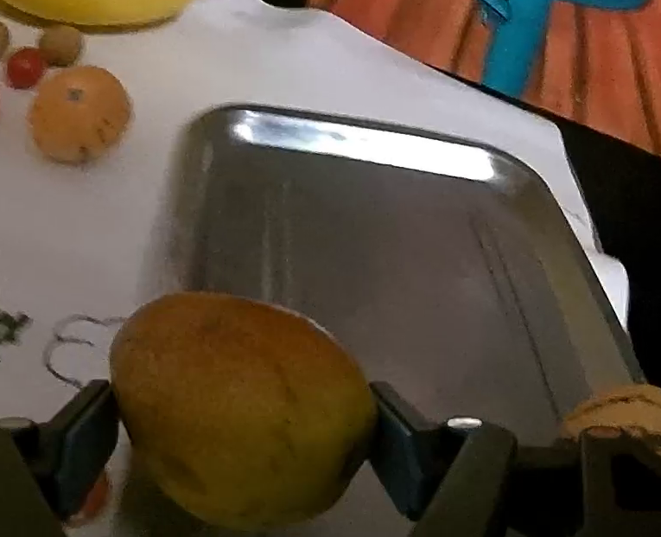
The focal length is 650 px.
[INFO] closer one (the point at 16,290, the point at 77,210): The point at 16,290.
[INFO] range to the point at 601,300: 11.3 inches.
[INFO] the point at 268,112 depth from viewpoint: 13.6 inches.
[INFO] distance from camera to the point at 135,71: 14.6 inches.
